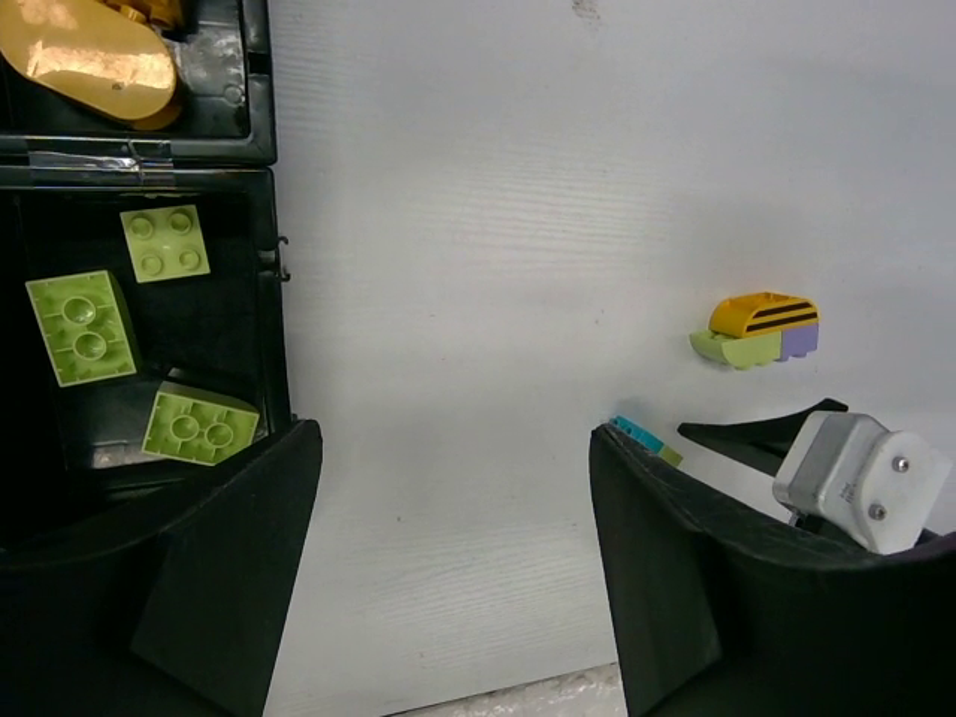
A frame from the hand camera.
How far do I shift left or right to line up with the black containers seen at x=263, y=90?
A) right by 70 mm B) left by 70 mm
B)
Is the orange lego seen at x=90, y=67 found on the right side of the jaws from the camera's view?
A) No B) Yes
A)
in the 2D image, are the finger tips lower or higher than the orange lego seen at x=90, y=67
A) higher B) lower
B)
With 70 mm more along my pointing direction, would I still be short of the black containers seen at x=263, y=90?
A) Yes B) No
A)
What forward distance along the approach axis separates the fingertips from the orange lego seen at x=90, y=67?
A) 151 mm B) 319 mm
A)
